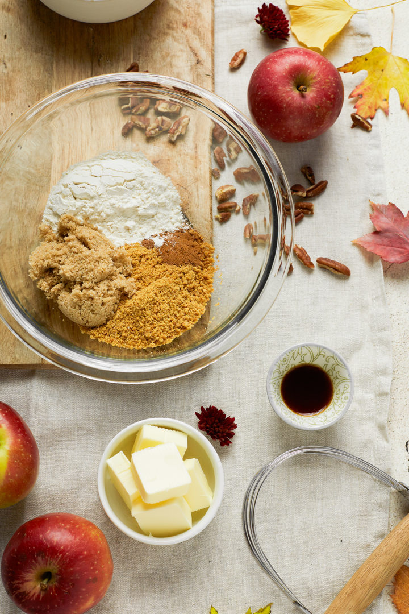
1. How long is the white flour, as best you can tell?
105 millimeters
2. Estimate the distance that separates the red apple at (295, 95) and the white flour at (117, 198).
164 millimeters
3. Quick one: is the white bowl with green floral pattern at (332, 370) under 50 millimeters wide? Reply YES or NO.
NO
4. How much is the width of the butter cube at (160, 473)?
41 millimeters
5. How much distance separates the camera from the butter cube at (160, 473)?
600 millimeters
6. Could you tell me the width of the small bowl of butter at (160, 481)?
100 millimeters
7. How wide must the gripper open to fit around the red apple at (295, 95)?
78 millimeters
